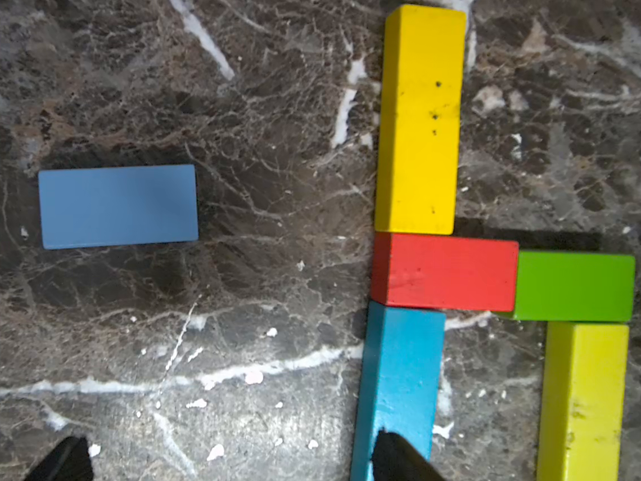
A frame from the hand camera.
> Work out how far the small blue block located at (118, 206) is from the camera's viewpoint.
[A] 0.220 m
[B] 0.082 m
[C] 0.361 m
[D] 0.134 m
D
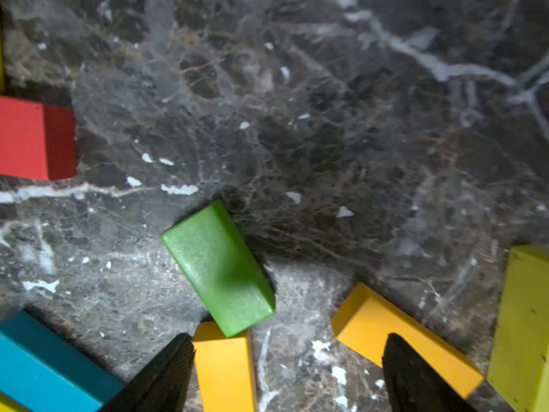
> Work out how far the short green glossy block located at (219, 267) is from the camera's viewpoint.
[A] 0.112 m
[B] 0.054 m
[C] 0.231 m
A
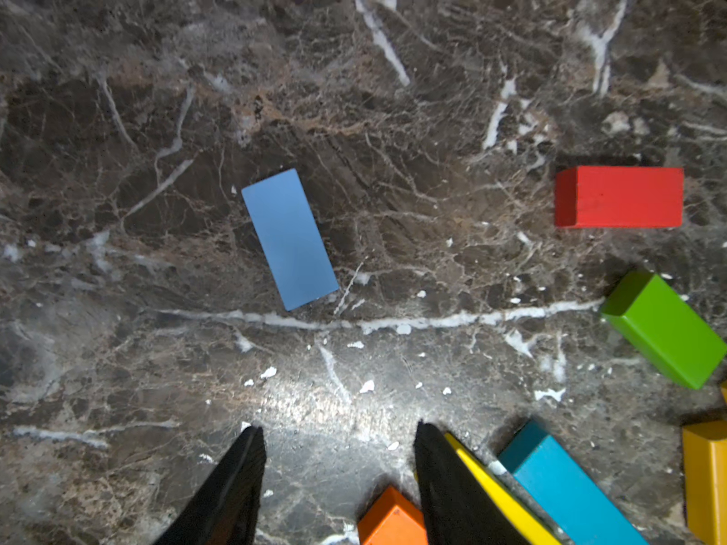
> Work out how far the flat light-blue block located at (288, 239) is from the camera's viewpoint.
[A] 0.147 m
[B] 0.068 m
A
